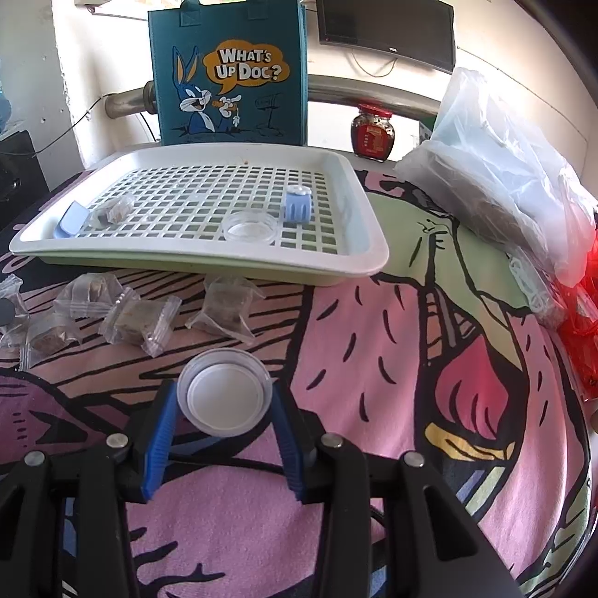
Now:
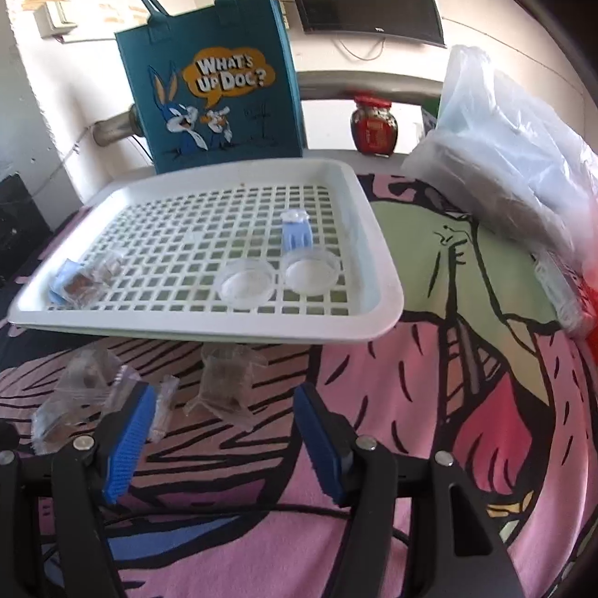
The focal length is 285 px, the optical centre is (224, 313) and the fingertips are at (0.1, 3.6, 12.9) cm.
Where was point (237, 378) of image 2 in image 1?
[239, 301]
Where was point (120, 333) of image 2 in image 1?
[129, 256]
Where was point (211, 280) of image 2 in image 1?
[215, 228]
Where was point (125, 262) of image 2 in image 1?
[132, 211]
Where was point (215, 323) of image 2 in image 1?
[221, 248]
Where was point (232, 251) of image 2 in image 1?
[234, 209]
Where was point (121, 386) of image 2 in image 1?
[123, 303]
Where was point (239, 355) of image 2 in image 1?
[240, 284]
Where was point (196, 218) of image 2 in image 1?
[201, 184]
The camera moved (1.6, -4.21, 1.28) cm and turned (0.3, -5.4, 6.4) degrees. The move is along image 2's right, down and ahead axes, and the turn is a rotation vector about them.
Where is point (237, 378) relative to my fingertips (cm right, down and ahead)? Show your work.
Same point in image 1: (239, 301)
Lens distortion: small
Without the rotation = (239, 301) rotated by (-0.3, 5.4, -6.4) degrees = (265, 299)
Shift in y = 299 - 378 = -79 px
Pixels from centre = 299 - 313 = -14 px
Depth = (focal length * move down - pixels from centre * move ahead) / shift = (285 * (-4.21) - (-14) * 1.28) / (-79) = (-1199.85 - (-17.92)) / (-79) = -1181.93 / (-79) = 15.0 cm
Right of the camera = (x - centre x) * depth / focal length = (237 - 224) * 15.0 / 285 = 0.7 cm
Down from the camera = (y - centre y) * depth / focal length = (378 - 313) * 15.0 / 285 = 3.4 cm
Offset = (right, down, depth) - fingertips = (0.7, 3.4, 15.0) - (0.1, 3.6, 12.9) = (0.6, -0.2, 2.1) cm
Between the fingers? no
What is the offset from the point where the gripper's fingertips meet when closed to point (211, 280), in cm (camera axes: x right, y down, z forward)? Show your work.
Same point in image 1: (215, 228)
Lens distortion: small
Without the rotation = (215, 228) rotated by (-0.3, 5.4, -6.4) degrees = (232, 230)
Shift in y = 230 - 280 = -50 px
Pixels from centre = 230 - 313 = -83 px
Depth = (focal length * move down - pixels from centre * move ahead) / shift = (285 * (-4.21) - (-83) * 1.28) / (-50) = (-1199.85 - (-106.24)) / (-50) = -1093.61 / (-50) = 21.9 cm
Right of the camera = (x - centre x) * depth / focal length = (211 - 224) * 21.9 / 285 = -1.0 cm
Down from the camera = (y - centre y) * depth / focal length = (280 - 313) * 21.9 / 285 = -2.5 cm
Offset = (right, down, depth) - fingertips = (-1.0, -2.5, 21.9) - (0.1, 3.6, 12.9) = (-1.1, -6.1, 9.0) cm
Between the fingers? no
